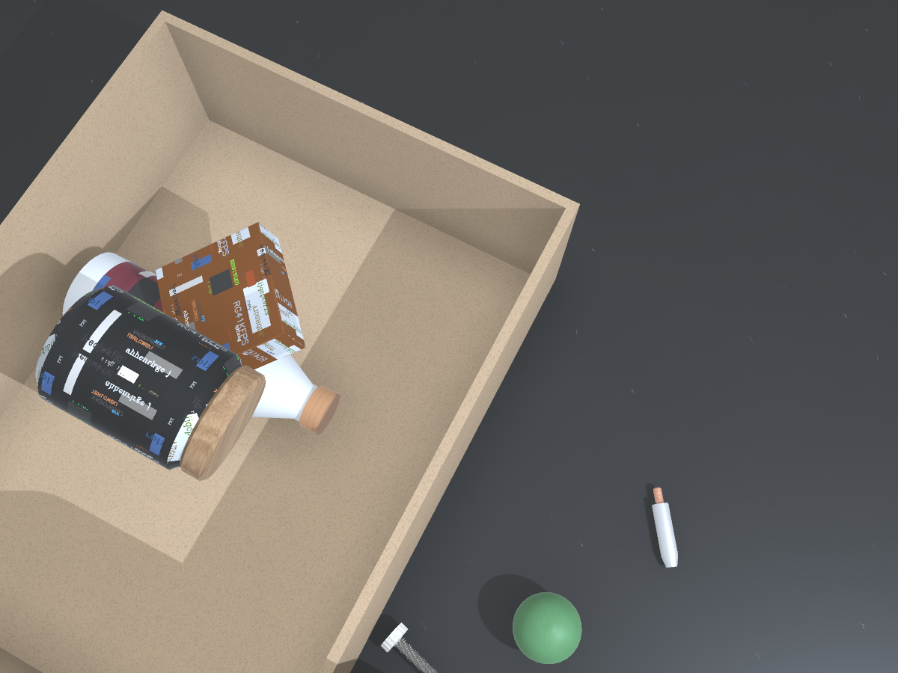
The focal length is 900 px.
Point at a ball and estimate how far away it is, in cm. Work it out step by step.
Pixel: (547, 628)
Edges: (547, 592), (547, 663)
Apparent span = 663 − 592 = 71 px
Physical span ≈ 4.1 cm
Depth = focal length × physical span ÷ apparent span = 900 × 4.1 ÷ 71 = 52.0 cm
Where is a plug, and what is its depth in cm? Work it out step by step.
Pixel: (664, 530)
Edges: (657, 487), (671, 566)
Apparent span = √((671 − 657)² + (566 − 487)²) = 80 px
Physical span ≈ 5.2 cm
Depth = focal length × physical span ÷ apparent span = 900 × 5.2 ÷ 80 = 58.5 cm
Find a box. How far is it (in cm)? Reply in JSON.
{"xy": [236, 296], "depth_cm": 54.4}
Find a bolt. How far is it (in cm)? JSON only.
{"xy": [405, 648], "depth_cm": 56.1}
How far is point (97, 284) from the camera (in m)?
0.583
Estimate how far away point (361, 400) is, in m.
0.621
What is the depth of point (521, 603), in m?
0.559
